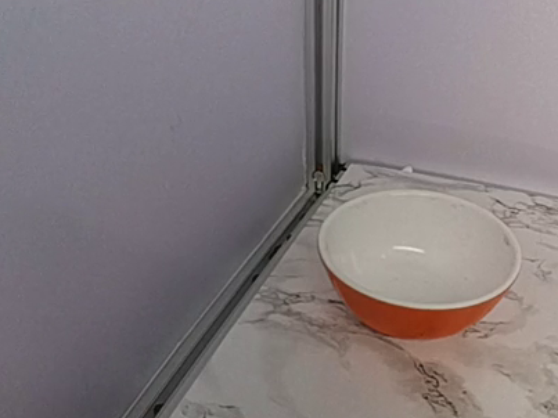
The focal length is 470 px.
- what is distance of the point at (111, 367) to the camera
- 0.268 metres.
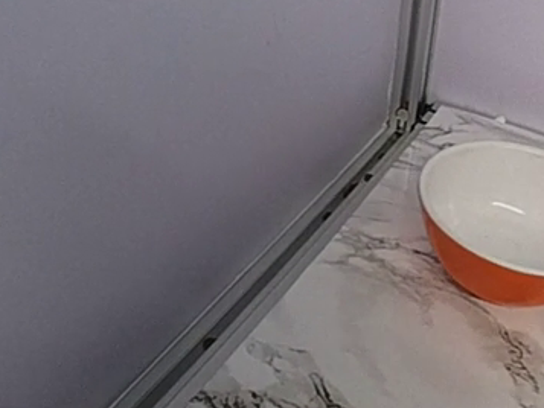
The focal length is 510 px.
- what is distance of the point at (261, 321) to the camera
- 0.265 metres.
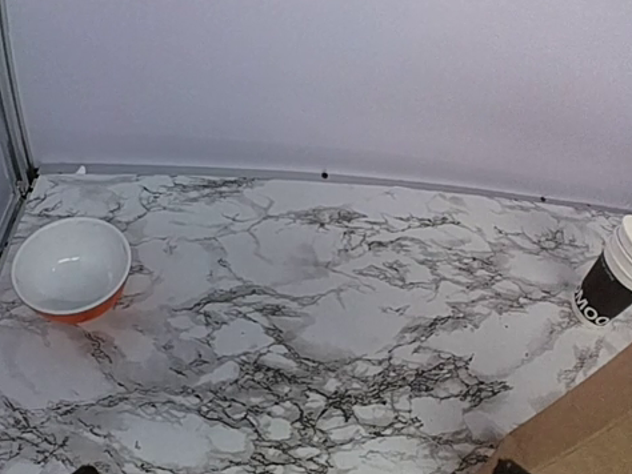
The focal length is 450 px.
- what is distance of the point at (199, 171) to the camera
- 0.580 metres.
